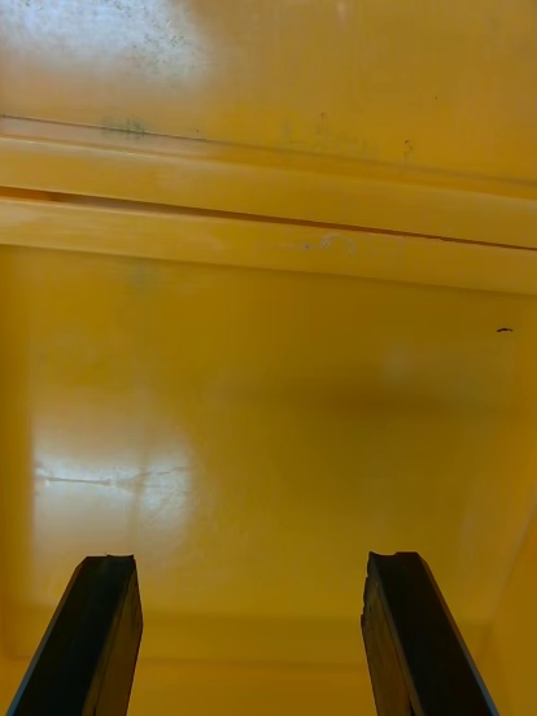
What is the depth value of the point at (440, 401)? Around 27cm.
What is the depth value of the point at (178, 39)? Around 19cm.
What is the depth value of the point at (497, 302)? Around 24cm.
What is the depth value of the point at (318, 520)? Around 29cm.
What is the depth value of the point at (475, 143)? Around 21cm.
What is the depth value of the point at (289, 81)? Around 20cm.
